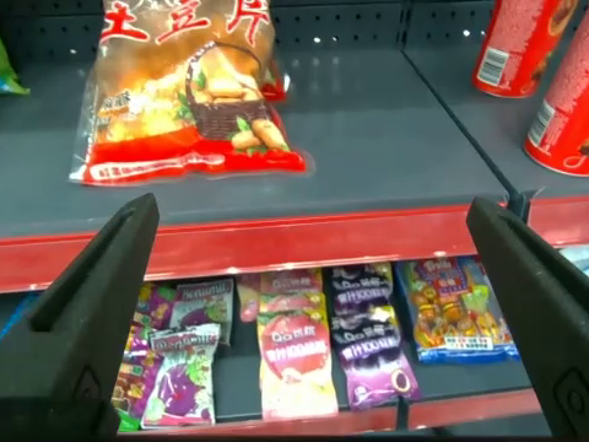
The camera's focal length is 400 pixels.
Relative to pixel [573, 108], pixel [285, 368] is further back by three hundred millimetres.
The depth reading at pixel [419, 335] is six hundred thirty-eight millimetres.
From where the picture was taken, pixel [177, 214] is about two hundred eighty-six millimetres away.
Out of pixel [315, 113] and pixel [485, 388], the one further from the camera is pixel [485, 388].
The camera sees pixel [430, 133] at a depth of three hundred seventy-three millimetres.
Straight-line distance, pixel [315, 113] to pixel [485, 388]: five hundred one millimetres.
